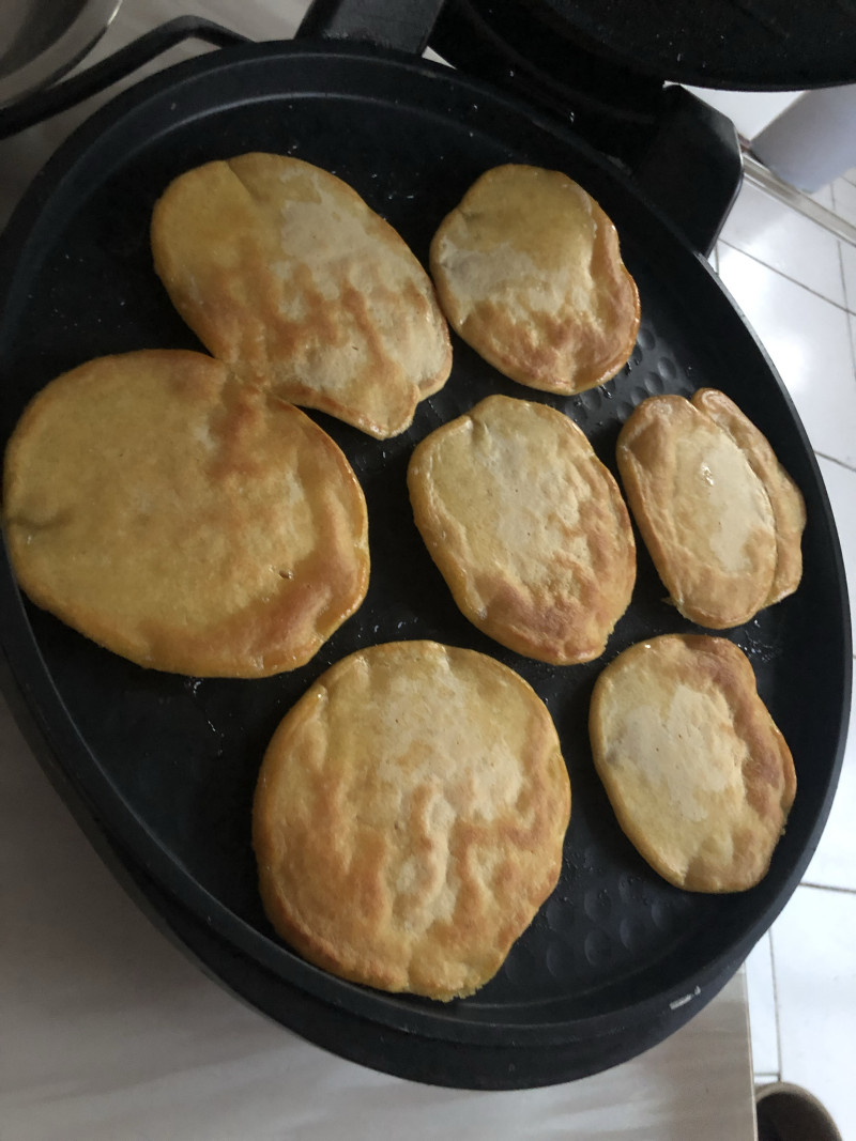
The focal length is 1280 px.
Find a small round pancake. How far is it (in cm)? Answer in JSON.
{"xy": [410, 819], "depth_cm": 39.0}
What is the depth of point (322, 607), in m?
0.397
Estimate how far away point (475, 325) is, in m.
0.451
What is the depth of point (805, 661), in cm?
49.1
